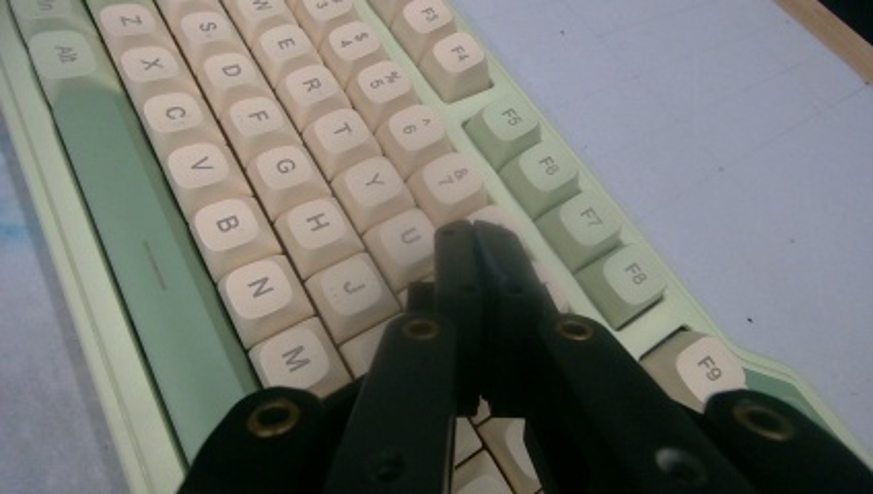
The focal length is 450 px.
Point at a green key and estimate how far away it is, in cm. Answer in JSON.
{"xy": [501, 128], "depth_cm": 13.2}
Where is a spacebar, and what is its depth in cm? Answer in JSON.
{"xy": [198, 363], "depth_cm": 9.6}
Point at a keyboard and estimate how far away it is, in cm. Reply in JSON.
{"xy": [258, 138], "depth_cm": 12.1}
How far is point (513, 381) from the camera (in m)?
0.08
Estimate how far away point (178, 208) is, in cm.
11.5
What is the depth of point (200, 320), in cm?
9.9
